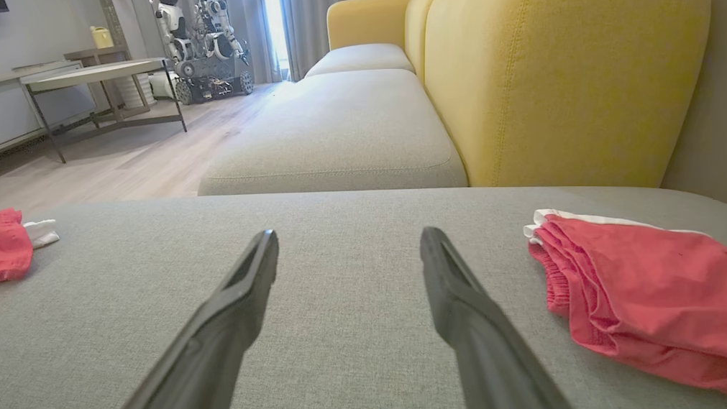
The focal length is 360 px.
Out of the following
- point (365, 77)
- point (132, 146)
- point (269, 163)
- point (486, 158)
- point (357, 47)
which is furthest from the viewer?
point (357, 47)

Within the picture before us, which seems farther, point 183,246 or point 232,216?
point 232,216

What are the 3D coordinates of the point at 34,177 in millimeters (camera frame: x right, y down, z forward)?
(-1798, -152, 1796)

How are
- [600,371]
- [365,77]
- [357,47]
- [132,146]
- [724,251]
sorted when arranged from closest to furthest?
[600,371], [724,251], [365,77], [132,146], [357,47]

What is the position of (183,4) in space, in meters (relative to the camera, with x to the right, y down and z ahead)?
(-1.812, -2.019, 3.462)

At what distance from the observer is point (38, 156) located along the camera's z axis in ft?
6.982

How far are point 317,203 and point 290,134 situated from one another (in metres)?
0.383

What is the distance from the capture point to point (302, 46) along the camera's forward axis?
11.950ft

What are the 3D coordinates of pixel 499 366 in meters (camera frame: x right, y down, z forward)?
(0.025, 0.030, 0.067)

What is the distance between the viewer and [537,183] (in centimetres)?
62.7

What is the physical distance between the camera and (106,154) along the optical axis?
2030 millimetres

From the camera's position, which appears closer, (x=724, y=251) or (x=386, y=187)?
(x=724, y=251)

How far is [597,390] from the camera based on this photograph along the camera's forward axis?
0.229m

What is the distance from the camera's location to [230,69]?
3.290m

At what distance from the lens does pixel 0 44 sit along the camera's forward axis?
2128mm

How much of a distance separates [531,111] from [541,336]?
41.5 centimetres

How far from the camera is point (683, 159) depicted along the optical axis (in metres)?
0.586

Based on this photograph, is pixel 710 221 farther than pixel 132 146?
No

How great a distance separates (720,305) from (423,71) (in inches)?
60.72

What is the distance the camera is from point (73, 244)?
0.431 metres

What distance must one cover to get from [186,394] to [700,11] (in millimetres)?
725

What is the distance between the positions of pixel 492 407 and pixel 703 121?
2.314ft

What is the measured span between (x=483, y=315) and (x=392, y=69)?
161.3cm
